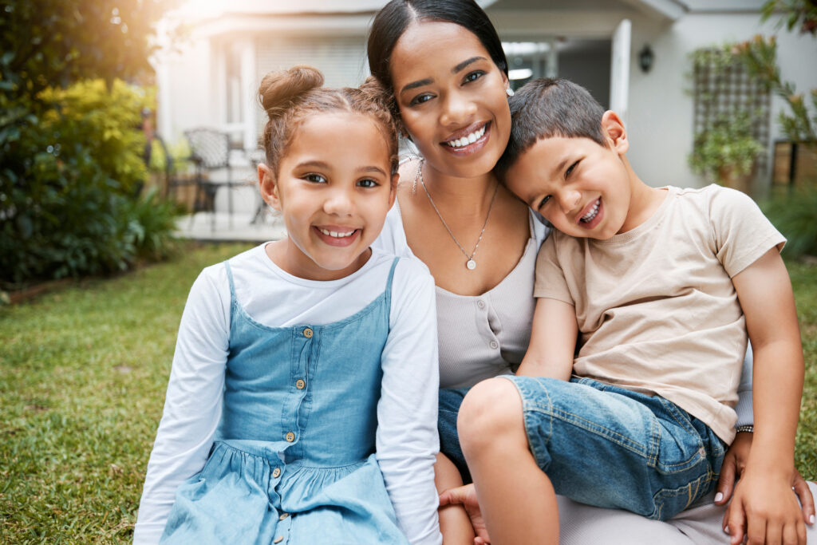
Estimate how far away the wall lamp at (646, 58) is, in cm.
821.1
